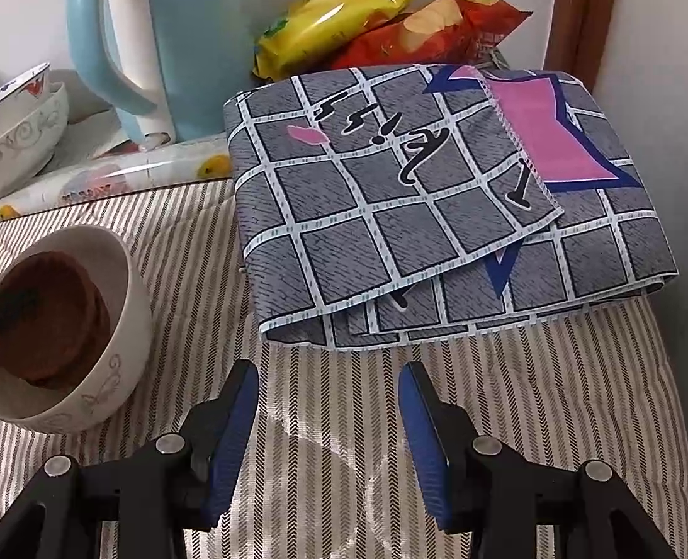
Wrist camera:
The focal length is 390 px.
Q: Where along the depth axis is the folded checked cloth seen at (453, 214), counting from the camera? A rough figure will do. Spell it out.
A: Two hundred five millimetres.
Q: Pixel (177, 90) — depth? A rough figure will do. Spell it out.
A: Two hundred fifty-six millimetres.
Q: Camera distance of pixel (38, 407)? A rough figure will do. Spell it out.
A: One hundred fifty millimetres.
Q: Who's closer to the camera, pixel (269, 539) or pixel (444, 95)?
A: Pixel (269, 539).
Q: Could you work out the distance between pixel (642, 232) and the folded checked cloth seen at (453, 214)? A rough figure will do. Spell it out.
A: One hundred twenty millimetres.
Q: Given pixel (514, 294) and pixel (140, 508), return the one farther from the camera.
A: Pixel (514, 294).
